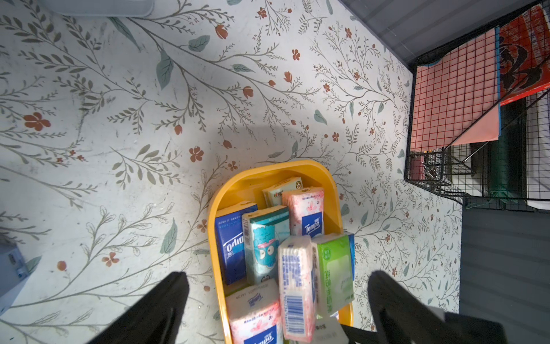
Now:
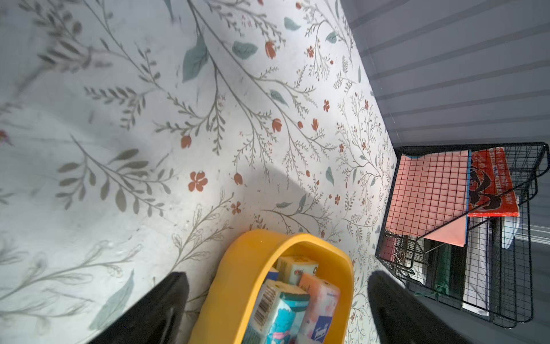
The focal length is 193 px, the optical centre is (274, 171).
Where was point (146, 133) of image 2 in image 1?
[150, 132]
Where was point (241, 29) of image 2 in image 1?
[190, 29]
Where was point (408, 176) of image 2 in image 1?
[427, 87]
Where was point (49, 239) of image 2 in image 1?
[122, 207]
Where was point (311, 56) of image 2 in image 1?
[264, 16]
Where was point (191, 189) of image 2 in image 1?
[193, 160]
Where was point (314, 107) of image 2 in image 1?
[282, 61]
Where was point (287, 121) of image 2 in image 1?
[257, 84]
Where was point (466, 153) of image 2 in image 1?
[492, 32]
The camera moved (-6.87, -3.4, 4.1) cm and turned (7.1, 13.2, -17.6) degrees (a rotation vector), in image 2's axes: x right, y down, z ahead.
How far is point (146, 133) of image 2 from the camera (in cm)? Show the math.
Match in image 1: (150, 132)
Lens distortion: small
Corrected for the turn = (150, 132) rotated by (-7.1, -13.2, 17.6) degrees = (100, 103)
Shift in x = 100 - 146 = -46 px
Pixels from centre = 100 - 274 = -174 px
Depth = (focal length * move right - pixels from centre * move ahead) / shift = (193 * (-6.87) - (-174) * 4.1) / (-46) = (-1325.91 - (-713.4)) / (-46) = -612.51 / (-46) = 13.3 cm
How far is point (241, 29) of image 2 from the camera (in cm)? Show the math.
Match in image 1: (190, 29)
Lens distortion: small, but non-square pixels can throw off triangulation
Estimated depth: about 17.7 cm
